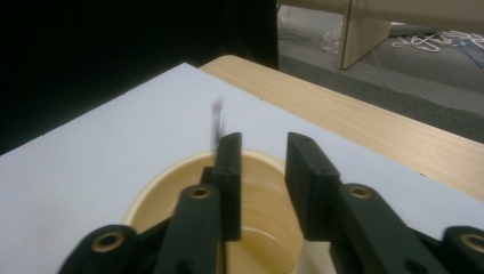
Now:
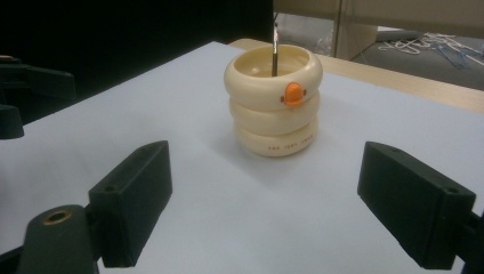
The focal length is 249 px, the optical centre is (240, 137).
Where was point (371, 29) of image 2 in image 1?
[384, 24]
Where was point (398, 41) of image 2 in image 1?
[415, 36]
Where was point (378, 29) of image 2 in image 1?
[392, 23]
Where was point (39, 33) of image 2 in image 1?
out of view
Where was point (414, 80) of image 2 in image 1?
[478, 152]
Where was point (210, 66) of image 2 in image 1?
[170, 110]
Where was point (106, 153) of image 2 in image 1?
out of view
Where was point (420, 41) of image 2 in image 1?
[440, 37]
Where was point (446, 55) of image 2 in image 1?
[470, 53]
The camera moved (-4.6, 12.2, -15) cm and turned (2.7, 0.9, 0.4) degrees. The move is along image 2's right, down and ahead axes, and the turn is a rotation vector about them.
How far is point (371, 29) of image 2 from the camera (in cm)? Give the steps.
Same point in image 1: (384, 24)
Lens distortion: small
With the camera's turn undone = (384, 24) rotated by (-2.7, -0.9, -0.4) degrees = (375, 38)
Shift in y = 38 - 29 = 9 px, too small to triangulate
Depth: about 192.5 cm
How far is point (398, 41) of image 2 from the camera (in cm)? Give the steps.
Same point in image 1: (415, 36)
Lens distortion: small
With the camera's turn undone = (415, 36) rotated by (-2.7, -0.9, -0.4) degrees = (406, 49)
Shift in x = 406 - 398 = 8 px, too small to triangulate
Depth: about 200.9 cm
